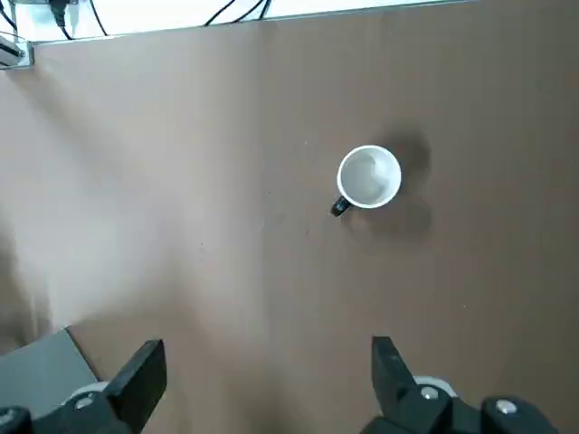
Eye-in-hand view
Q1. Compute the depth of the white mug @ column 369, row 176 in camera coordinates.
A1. ~60.8 centimeters

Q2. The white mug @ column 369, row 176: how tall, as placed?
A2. ~7.6 centimeters

